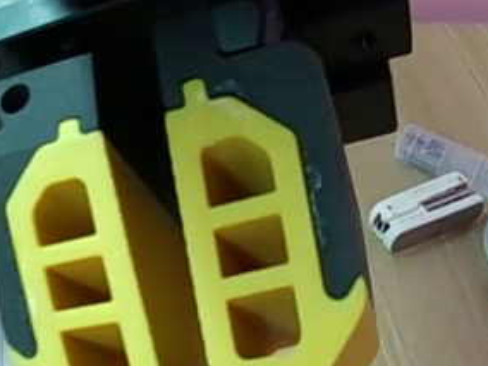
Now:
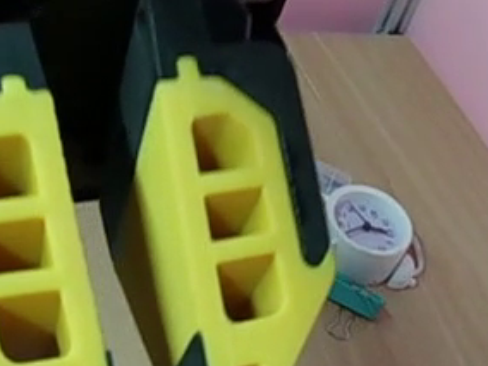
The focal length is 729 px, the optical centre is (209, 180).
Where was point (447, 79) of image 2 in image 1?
out of view
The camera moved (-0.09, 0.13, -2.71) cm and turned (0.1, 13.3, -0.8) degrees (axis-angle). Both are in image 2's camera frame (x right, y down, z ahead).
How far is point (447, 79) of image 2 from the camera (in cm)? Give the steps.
In image 1: out of view, so can't triangulate
Estimated depth ≈ 93.4 cm
